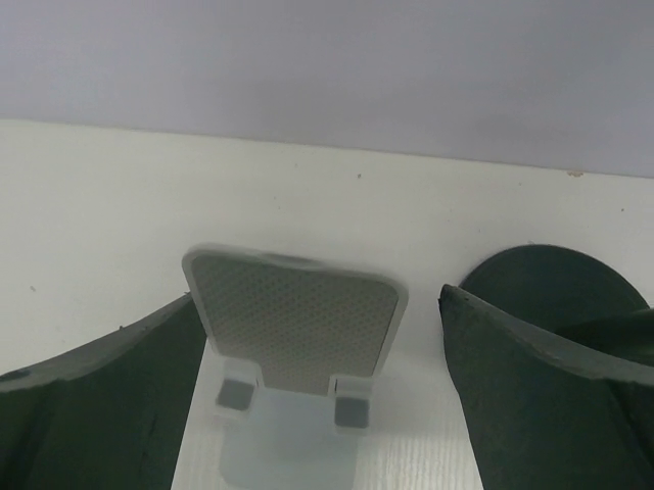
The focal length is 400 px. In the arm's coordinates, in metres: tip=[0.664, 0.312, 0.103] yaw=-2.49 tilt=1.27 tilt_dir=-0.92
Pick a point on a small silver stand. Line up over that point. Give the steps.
Small silver stand: pixel (296, 327)
Going straight down, the gripper lands at: (327, 332)
Error right in the image ≈ -0.009 m
Error up in the image ≈ -0.015 m
Image right, in the arm's axes = (cos(yaw), sin(yaw)) = (cos(-2.49), sin(-2.49)) = (-0.795, -0.606)
Image up, in the arm's axes = (-sin(yaw), cos(yaw)) = (0.606, -0.795)
Move = error right × image right + error up × image up = -0.009 × (-0.795, -0.606) + (-0.015) × (0.606, -0.795) = (-0.002, 0.017) m
Goal = tip + move = (0.664, 0.312) + (-0.002, 0.017) = (0.662, 0.329) m
Length of the move = √((-0.002)² + 0.017²) = 0.017 m
Lined up before the move (within 0.02 m)? 0.017 < 0.02, so yes
